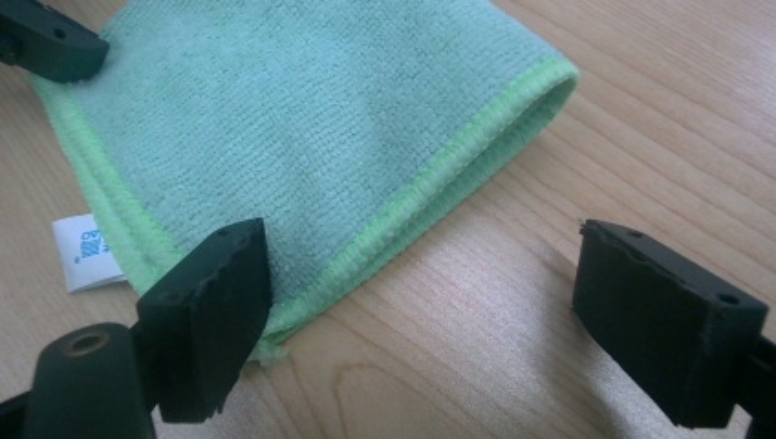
Q1. Estimate the offset from the camera to the small white care label in cm, expressed along x right, y down, z forward.
A1. -8.2, 1.3, 10.9

